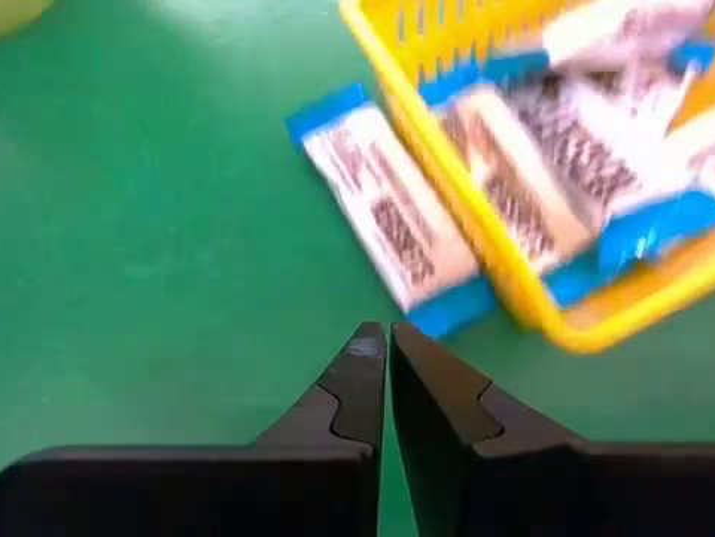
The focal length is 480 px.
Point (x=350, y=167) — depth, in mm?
175 mm, roughly.
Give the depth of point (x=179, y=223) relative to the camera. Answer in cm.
Maybe 18.6 cm.
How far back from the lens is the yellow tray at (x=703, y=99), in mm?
175 mm or so.
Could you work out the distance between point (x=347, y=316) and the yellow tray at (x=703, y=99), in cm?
approx 15.1 cm
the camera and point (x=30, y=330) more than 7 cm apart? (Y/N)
Y.
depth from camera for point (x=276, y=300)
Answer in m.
The depth is 0.174 m.
